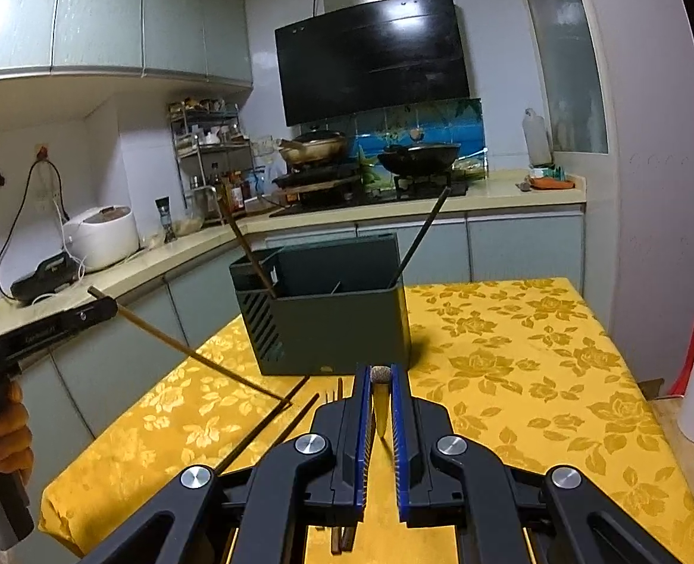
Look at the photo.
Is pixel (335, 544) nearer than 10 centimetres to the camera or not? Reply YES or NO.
NO
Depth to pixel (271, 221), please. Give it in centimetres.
Approximately 131 centimetres.
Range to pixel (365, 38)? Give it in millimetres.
Around 1351 millimetres.
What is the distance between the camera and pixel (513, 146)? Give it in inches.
The depth is 56 inches.
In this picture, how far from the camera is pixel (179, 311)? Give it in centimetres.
Looks like 103 centimetres.
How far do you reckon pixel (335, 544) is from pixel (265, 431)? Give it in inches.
Around 7 inches.
